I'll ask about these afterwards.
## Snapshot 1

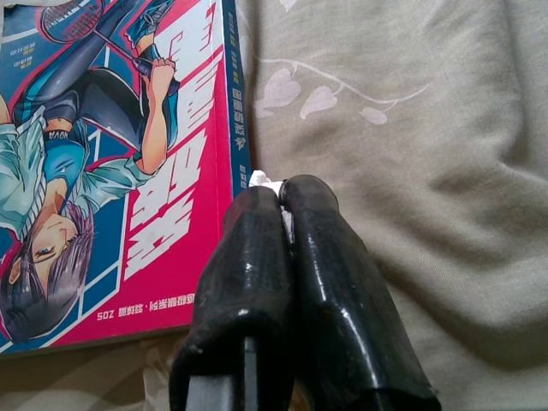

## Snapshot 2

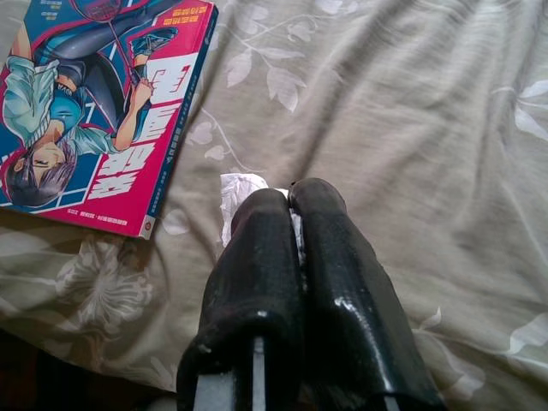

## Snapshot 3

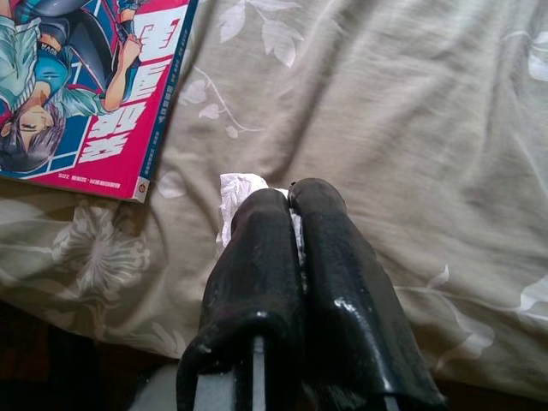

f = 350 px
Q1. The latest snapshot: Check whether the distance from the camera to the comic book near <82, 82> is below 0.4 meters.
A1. yes

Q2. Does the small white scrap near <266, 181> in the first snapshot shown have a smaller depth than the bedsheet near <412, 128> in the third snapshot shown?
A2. yes

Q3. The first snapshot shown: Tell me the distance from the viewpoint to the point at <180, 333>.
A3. 0.115 meters

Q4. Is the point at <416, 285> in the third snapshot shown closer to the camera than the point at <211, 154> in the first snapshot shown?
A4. no

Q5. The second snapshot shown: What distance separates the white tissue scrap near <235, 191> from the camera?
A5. 0.159 meters

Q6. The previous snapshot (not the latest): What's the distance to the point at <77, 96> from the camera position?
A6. 0.271 meters

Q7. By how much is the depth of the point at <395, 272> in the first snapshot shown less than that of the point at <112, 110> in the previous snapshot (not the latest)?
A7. 0.166 meters

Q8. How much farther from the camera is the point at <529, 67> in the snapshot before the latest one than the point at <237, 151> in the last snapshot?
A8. 0.051 meters

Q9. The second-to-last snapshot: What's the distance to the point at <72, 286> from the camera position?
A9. 0.262 meters

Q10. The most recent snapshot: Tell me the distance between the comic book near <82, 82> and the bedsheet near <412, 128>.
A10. 0.253 meters

